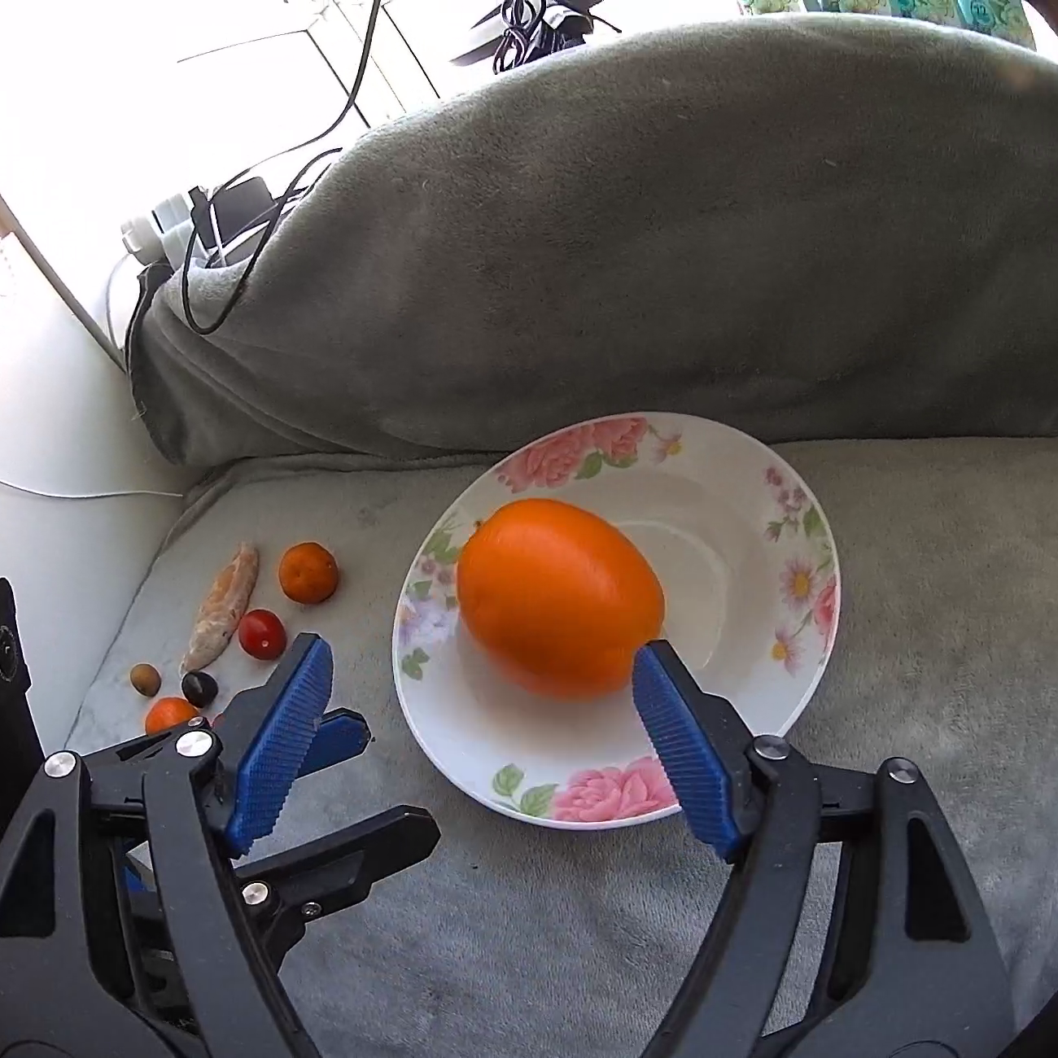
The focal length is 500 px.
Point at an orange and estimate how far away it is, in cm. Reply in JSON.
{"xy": [557, 596], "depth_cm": 15.6}
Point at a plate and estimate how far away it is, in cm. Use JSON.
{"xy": [719, 521], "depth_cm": 19.2}
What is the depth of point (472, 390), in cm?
26.4
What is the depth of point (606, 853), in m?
0.14
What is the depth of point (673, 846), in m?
0.13
